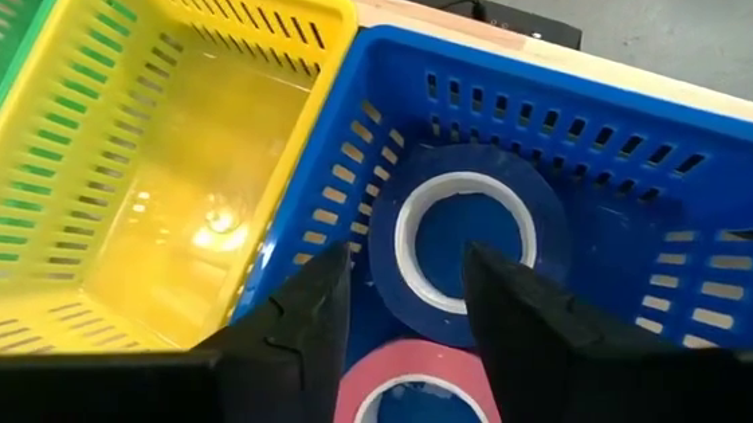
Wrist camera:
To bring the blue basket located at column 667, row 173 to the pink roll located at column 411, row 361, should the robot move it toward the left or the right side of the image?
left
To end up at the blue basket located at column 667, row 173, should the blue tape roll located at column 418, row 208 be nudged left or right?
right
Moving forward 7.5 cm, would the gripper's fingertips go farther than the blue tape roll located at column 418, row 208? True or false?
true
To bring the blue basket located at column 667, row 173 over to the pink roll located at column 411, row 361, does the robot need to move it down or up in the image?
down
